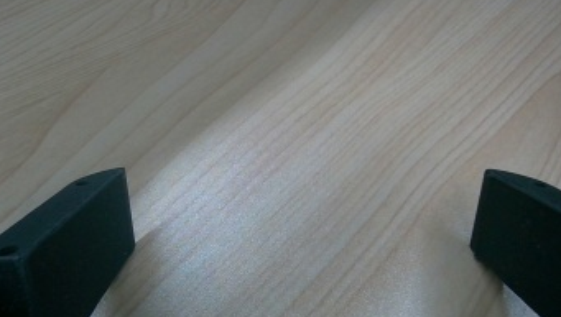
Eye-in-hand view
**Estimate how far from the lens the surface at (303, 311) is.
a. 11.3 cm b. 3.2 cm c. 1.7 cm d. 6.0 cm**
a.

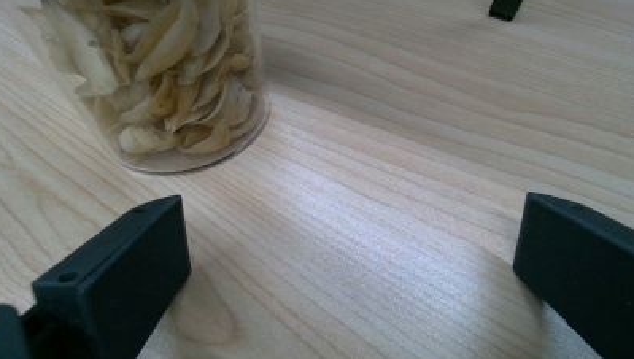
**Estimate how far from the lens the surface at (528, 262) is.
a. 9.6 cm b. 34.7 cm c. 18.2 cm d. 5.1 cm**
a.

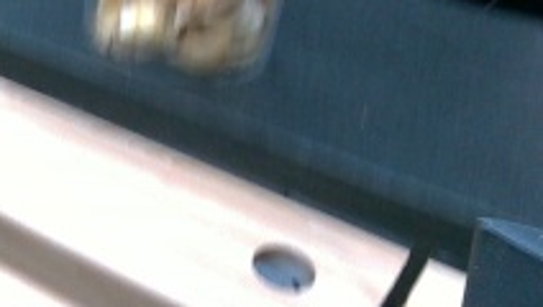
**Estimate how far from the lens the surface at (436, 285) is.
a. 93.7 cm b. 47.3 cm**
b.

